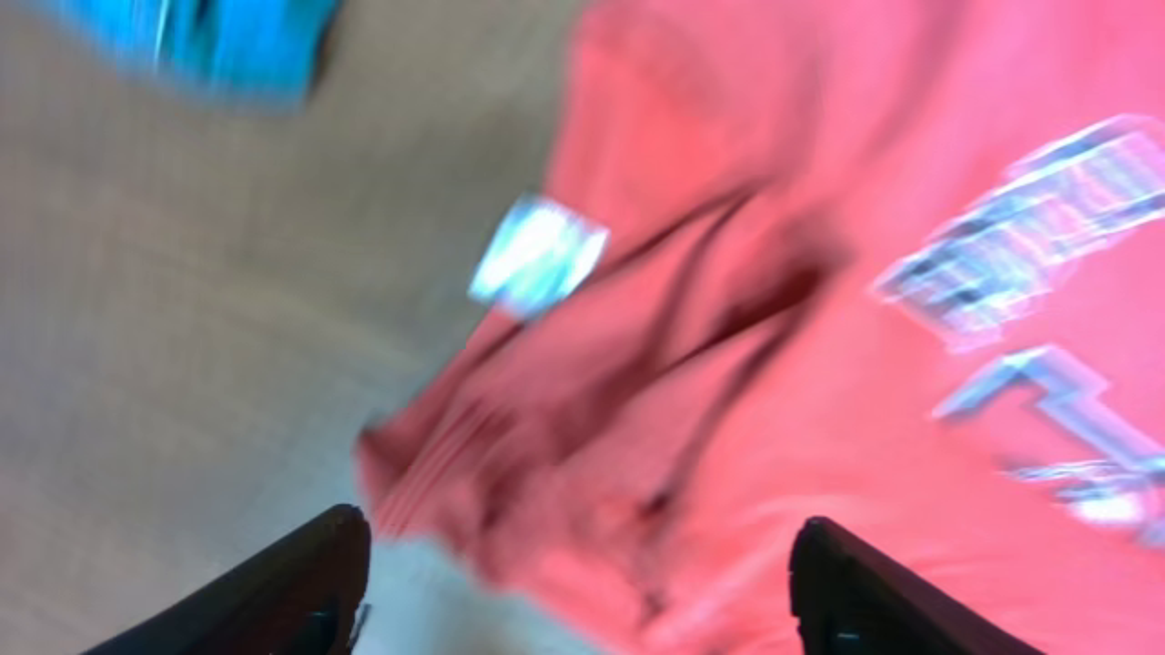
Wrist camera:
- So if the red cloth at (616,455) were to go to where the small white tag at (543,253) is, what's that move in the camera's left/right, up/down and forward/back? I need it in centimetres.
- 2.7 centimeters left / 7.6 centimeters up / 1.2 centimeters back
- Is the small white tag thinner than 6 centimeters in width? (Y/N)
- Y
